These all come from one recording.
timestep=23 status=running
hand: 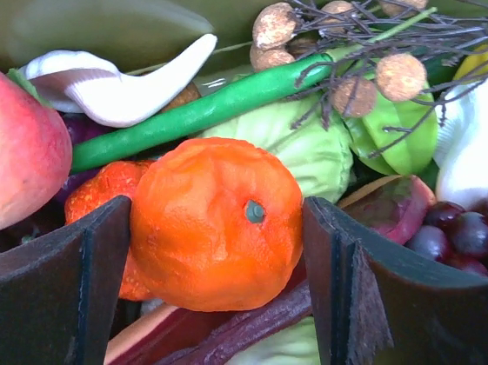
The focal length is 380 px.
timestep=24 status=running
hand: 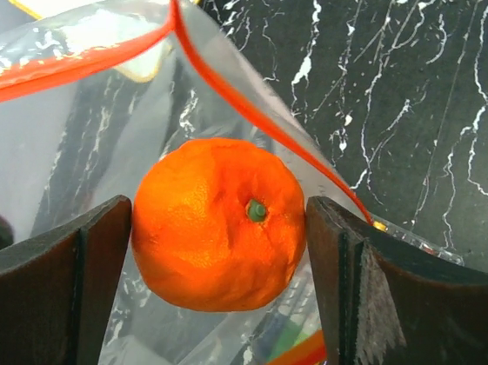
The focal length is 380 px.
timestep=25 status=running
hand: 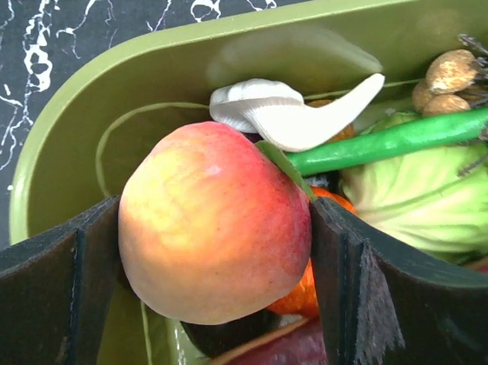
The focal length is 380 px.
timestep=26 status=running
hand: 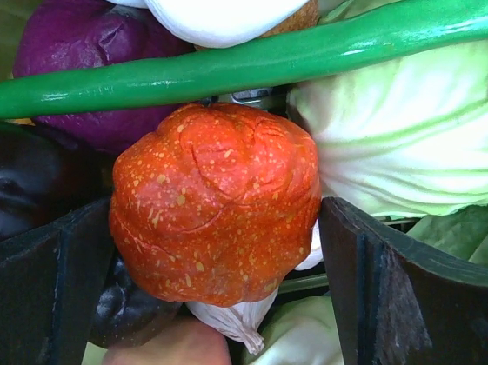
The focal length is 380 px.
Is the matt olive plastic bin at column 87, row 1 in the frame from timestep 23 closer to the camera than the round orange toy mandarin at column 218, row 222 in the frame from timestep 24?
Nope
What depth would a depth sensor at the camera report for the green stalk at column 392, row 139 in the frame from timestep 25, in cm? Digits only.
20.0
